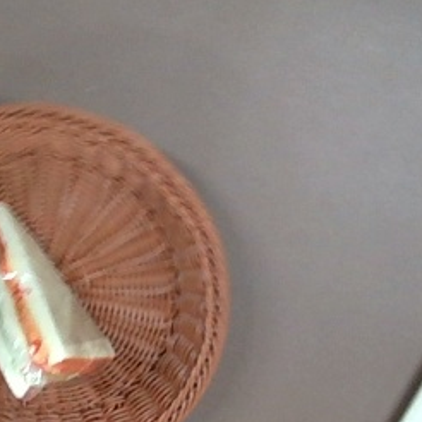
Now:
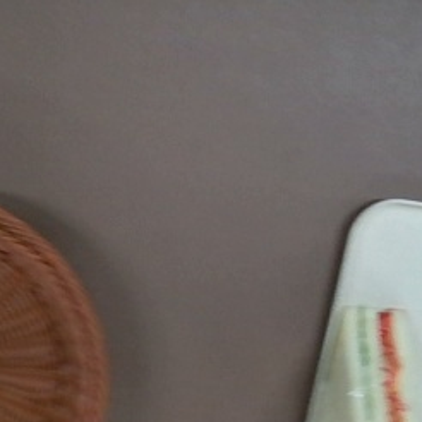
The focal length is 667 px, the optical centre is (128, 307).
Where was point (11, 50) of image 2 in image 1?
[216, 17]
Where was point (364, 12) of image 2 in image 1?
out of view
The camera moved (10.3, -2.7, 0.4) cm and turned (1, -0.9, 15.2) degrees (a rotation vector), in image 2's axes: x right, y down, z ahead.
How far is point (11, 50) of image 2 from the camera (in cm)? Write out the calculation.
Match in image 1: (216, 17)
Lens distortion: small
Without the rotation = (216, 17) rotated by (-1, 0.9, -15.2) degrees = (149, 16)
Disparity in x = 149 - 11 = 138 px
Pixels from centre = 149 - 128 = 21 px
Depth = (focal length * move right - pixels from centre * move ahead) / disparity = (667 * 10.3 - 21 * 0.4) / 138 = (6870.1 - 8.4) / 138 = 6861.7 / 138 = 49.7 cm
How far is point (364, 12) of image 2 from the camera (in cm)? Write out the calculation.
Match in image 1: out of view, so can't triangulate
Depth by eye ≈ 47.9 cm
